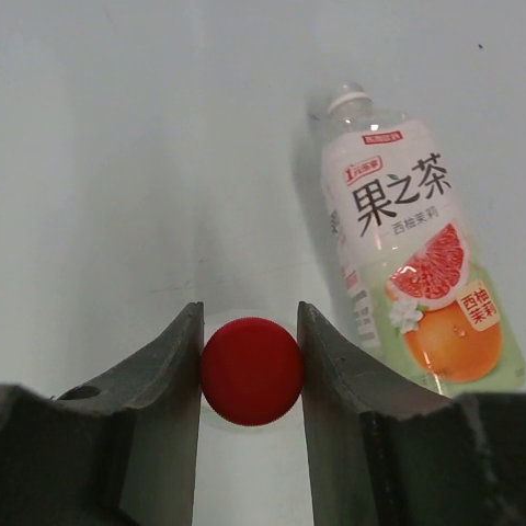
To pass between the white cap seen at x=352, y=90 and the red cap seen at x=252, y=356 without going around either, which side of the red cap seen at x=252, y=356 should the fingers skim past, right or left?
=> Right.
If the arm was aimed at the wider bottle seen at x=430, y=315 but stopped at the red cap seen at x=252, y=356, on which side of its target did it miss, left or right?
=> Left.
If a gradient fades the image to black at its top edge, which of the white cap seen at x=352, y=90 or the wider bottle seen at x=430, y=315 would be dimmed more?
=> The white cap.
With y growing downward, would a filter keeping objects whose y is smaller than the y of the wider bottle seen at x=430, y=315 keep the white cap seen at x=352, y=90?
=> Yes.
A robot must accept the correct claim about distance to the camera. Which does it accept: the wider bottle seen at x=430, y=315 is nearer or the red cap seen at x=252, y=356 is nearer?
=> The red cap is nearer.
To move the white cap seen at x=352, y=90 off the picture by the shortest route, should it be slid right or left?
=> Right.
